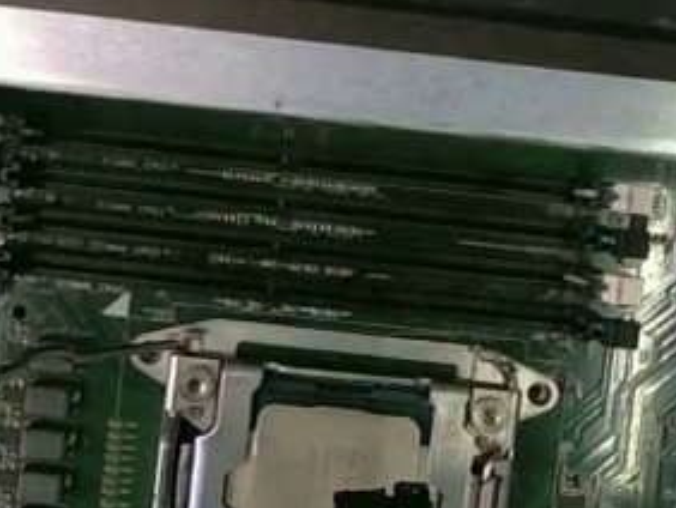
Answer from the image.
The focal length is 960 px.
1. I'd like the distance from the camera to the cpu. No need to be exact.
around 23 cm
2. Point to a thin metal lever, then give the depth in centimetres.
(80, 353), 23 cm
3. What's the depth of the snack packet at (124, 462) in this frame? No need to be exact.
can't see any snack packet
